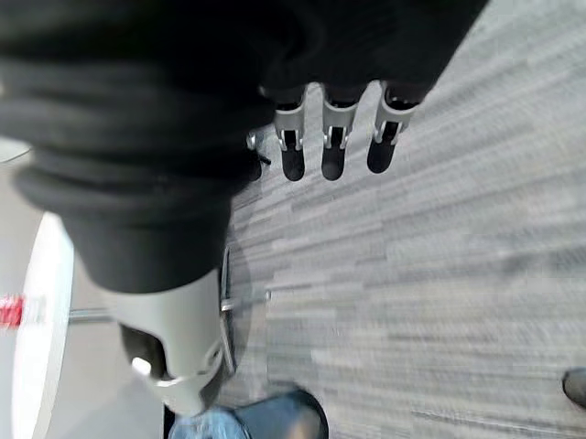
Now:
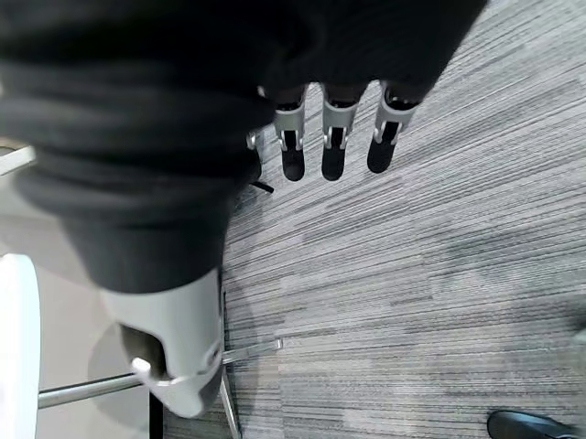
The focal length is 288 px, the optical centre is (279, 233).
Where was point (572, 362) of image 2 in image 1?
[487, 312]
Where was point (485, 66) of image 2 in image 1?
hidden
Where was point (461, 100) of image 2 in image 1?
hidden
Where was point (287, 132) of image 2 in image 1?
on the gripper
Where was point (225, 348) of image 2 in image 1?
[228, 299]
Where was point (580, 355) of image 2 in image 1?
[495, 308]
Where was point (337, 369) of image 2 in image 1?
[309, 316]
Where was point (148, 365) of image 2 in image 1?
on the gripper
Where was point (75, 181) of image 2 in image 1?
on the gripper
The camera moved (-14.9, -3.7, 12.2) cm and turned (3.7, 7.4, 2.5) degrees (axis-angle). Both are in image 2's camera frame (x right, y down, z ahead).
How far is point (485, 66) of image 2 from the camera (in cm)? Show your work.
In image 1: hidden, so can't triangulate
Depth ≈ 59.5 cm
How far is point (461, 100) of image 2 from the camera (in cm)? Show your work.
In image 1: hidden, so can't triangulate
Depth ≈ 61.4 cm
